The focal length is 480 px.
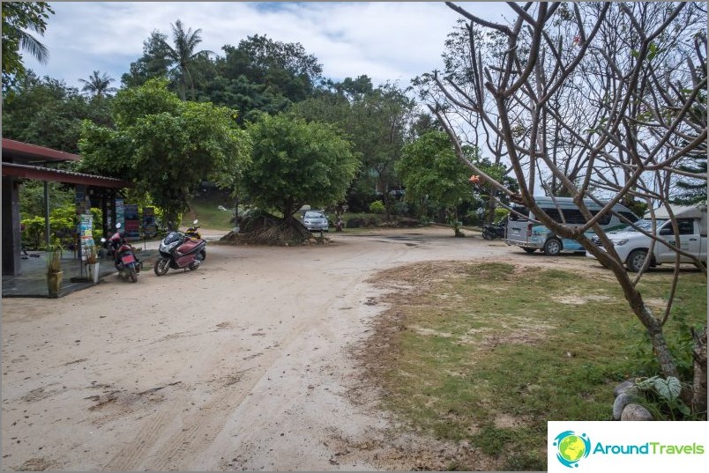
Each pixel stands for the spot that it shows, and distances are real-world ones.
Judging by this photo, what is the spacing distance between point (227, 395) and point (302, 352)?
1.37 metres

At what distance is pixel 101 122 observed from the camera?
1239 inches

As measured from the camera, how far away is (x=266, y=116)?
19891mm

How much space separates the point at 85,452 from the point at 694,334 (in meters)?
4.27

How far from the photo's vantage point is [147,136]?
1341cm

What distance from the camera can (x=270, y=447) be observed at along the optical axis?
339cm

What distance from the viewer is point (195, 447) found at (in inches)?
134

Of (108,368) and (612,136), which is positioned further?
(108,368)

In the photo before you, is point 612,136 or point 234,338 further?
point 234,338

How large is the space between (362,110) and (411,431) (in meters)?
32.0

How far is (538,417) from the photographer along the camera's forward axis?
3.72 metres

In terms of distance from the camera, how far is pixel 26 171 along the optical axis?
9.37 metres

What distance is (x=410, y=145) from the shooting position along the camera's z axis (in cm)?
2702

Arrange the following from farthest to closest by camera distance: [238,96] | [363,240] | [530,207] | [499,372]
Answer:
[238,96] > [363,240] > [499,372] > [530,207]

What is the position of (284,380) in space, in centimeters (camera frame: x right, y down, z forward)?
(-68, 141, 468)

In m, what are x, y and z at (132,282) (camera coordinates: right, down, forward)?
(-5.04, 1.04, 10.91)

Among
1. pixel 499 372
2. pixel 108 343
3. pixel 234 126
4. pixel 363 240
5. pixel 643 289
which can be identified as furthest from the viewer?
pixel 363 240

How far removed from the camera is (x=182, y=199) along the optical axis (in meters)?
15.2

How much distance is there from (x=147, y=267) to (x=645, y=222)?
13.6 m

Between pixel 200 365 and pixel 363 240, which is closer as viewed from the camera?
pixel 200 365

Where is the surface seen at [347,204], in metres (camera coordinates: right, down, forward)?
(-0.62, -2.61, 39.47)

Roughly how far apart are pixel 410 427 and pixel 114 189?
49.9 ft

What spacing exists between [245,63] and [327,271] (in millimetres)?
42572
